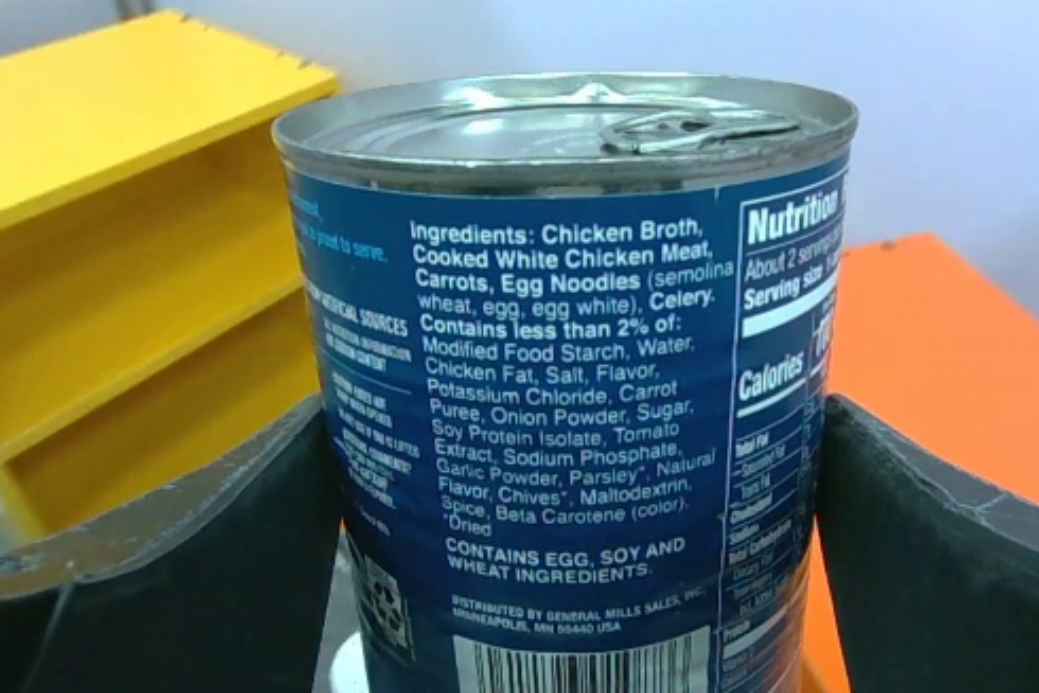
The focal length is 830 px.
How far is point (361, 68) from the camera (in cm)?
74.5
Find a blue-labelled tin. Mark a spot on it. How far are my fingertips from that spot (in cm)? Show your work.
Where the fingertips would meet: at (581, 416), depth ≈ 14.9 cm
Blue-labelled tin: at (571, 276), depth ≈ 9.2 cm
Ahead = object depth - fingertip depth = 9.2 - 14.9 = -5.7 cm
Right of the fingertips ≈ 0.0 cm
Down from the fingertips ≈ -2.2 cm
Total distance = √(ahead² + right² + down²) = √((-5.7)² + 0.0² + (-2.2)²) = 6.1 cm
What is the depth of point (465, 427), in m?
0.101
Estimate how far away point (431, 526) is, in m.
0.109
